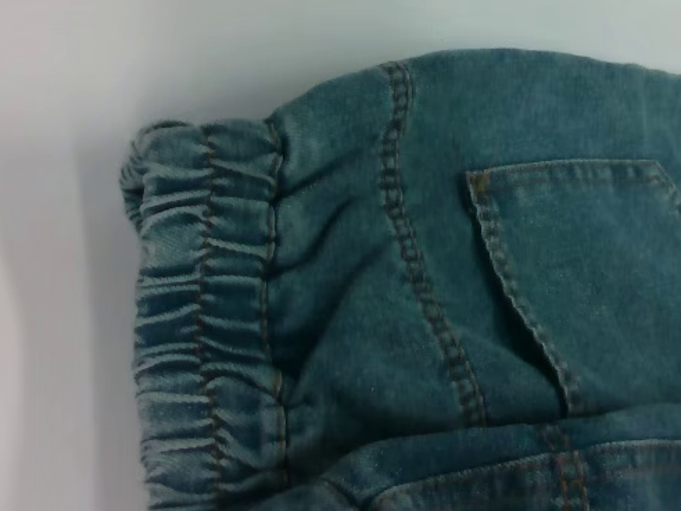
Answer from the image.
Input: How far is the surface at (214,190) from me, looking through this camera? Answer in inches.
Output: 9.0 inches
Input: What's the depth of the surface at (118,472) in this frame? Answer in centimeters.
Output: 21.7 centimeters
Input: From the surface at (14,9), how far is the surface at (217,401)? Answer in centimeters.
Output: 12.9 centimeters
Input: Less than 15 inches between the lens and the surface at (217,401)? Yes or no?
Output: Yes
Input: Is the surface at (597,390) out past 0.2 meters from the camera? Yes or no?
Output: Yes
